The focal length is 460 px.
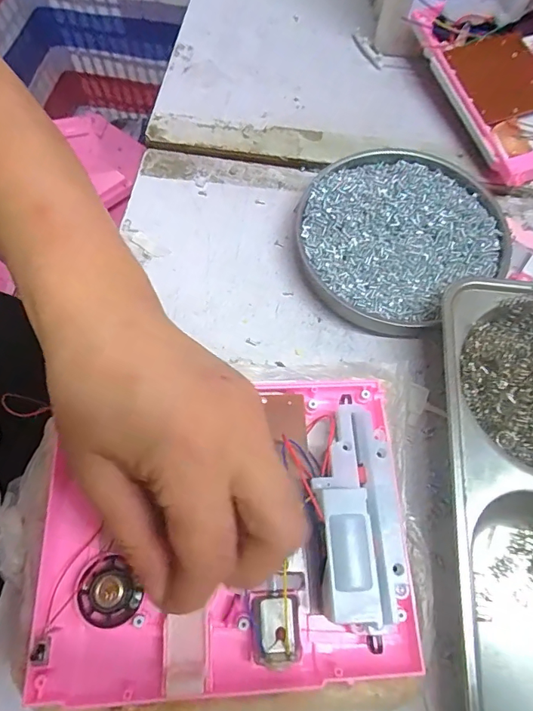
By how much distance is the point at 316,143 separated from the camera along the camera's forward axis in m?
0.347

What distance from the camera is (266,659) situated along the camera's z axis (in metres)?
0.185

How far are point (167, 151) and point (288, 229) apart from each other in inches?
4.50

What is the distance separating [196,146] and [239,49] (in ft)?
0.372

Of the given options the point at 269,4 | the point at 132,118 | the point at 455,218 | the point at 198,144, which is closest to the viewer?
the point at 455,218

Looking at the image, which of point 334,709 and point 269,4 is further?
point 269,4

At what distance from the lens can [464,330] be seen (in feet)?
0.834

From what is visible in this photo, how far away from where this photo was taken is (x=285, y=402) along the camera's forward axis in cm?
23.6

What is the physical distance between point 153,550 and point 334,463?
3.45 inches

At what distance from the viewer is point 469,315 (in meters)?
0.258

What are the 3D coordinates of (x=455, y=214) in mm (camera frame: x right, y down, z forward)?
(127, -94, 307)

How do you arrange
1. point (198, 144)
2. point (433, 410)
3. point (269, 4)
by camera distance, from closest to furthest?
point (433, 410), point (198, 144), point (269, 4)

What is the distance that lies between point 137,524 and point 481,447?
169 mm

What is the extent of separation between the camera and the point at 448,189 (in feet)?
1.035

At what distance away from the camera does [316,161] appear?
34.3 cm

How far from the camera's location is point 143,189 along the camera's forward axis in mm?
338

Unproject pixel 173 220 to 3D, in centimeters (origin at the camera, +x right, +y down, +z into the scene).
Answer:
(-6.7, -9.7, 32.8)

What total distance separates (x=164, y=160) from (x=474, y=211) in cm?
22.6

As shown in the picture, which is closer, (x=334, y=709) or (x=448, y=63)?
(x=334, y=709)

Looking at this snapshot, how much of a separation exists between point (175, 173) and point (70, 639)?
11.77 inches

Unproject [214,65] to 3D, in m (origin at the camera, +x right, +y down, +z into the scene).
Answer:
(-0.044, -0.242, 0.382)

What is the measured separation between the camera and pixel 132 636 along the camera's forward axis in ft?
0.660

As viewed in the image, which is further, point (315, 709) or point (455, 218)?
point (455, 218)
